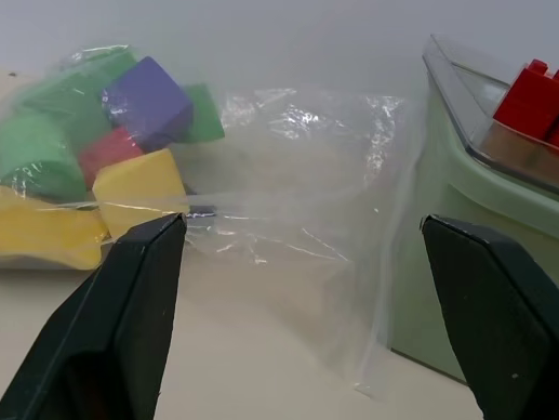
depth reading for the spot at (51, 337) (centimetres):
6.2
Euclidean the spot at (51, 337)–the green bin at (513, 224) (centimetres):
21.7
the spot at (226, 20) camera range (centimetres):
41.4
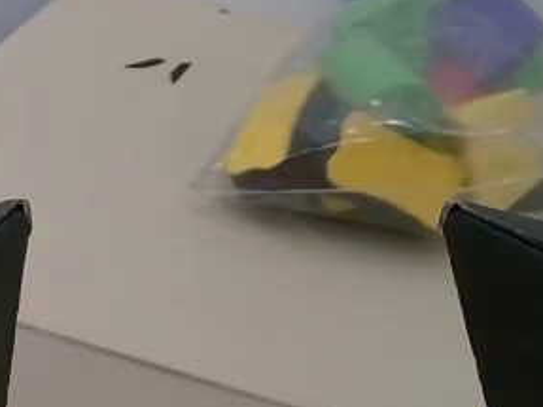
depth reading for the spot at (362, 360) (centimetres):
30.2
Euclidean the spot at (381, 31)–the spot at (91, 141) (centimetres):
15.9
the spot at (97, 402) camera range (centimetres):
25.1
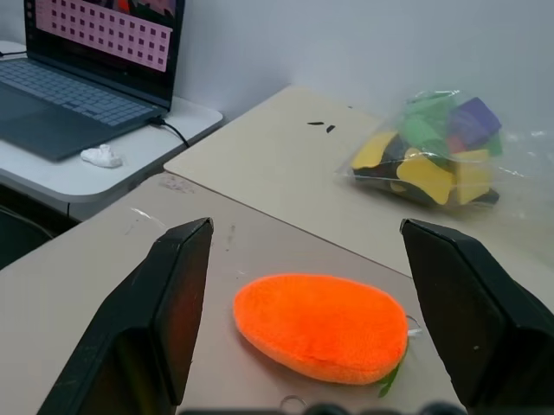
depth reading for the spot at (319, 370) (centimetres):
16.5
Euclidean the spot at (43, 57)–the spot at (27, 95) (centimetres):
15.7
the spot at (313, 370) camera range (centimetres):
16.5
